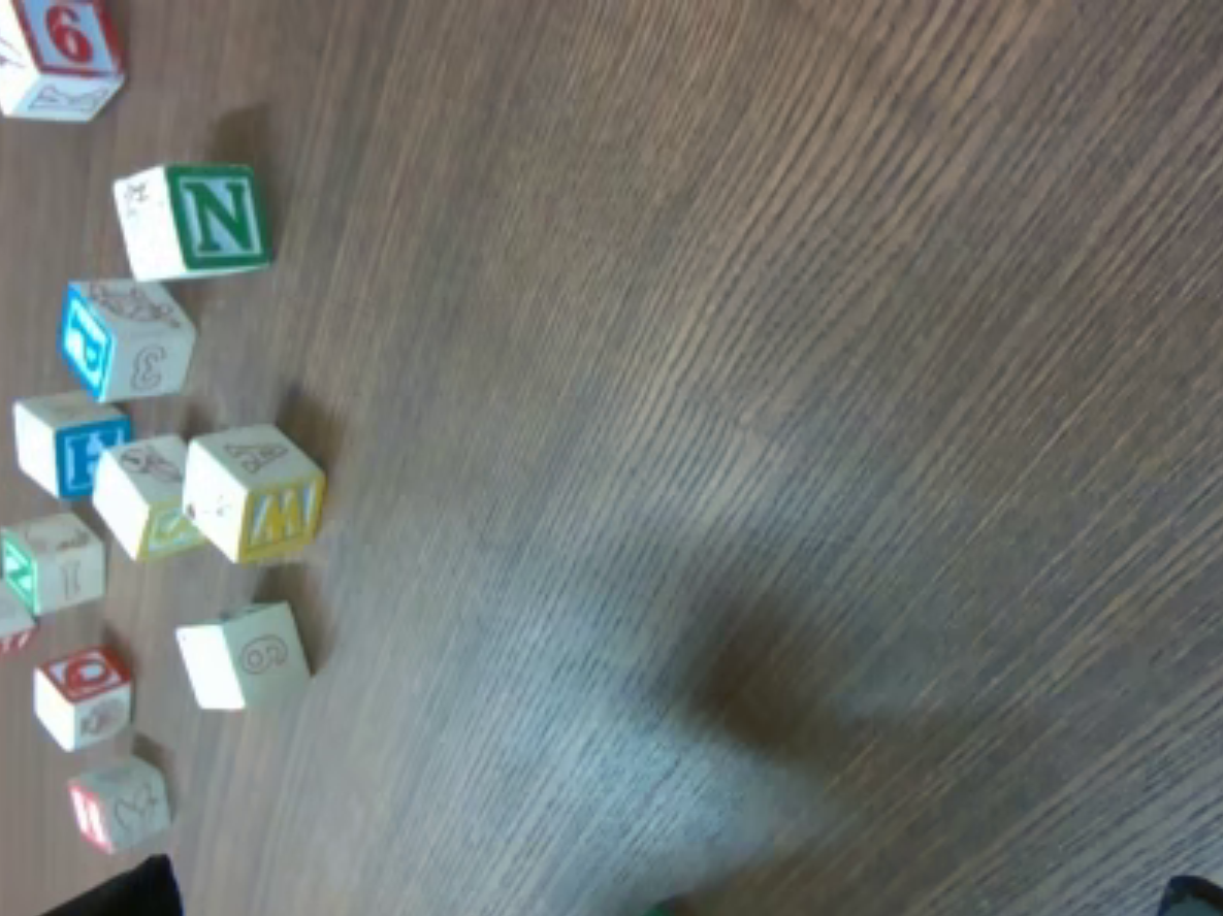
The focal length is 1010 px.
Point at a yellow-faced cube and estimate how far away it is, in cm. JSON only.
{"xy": [252, 496], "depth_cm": 30.5}
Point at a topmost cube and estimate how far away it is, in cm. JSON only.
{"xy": [60, 57], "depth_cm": 31.7}
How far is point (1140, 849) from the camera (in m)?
0.198
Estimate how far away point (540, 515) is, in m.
0.272
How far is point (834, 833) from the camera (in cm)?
24.2
